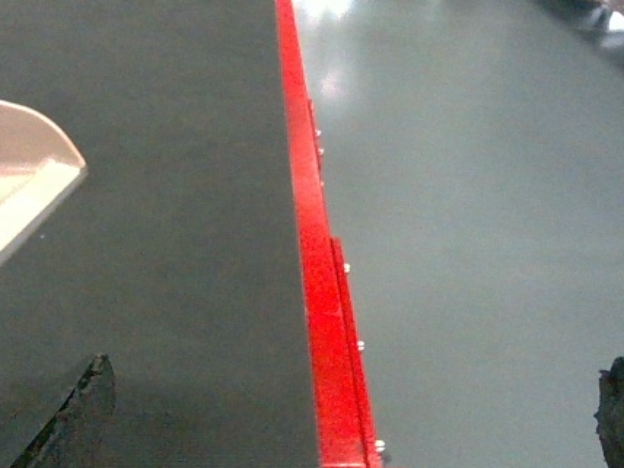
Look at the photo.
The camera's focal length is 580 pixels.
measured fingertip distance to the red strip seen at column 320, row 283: 38.6 centimeters
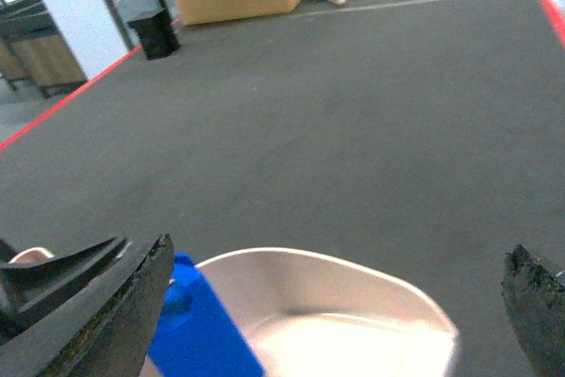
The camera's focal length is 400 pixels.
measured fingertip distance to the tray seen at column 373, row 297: 16.8 centimeters
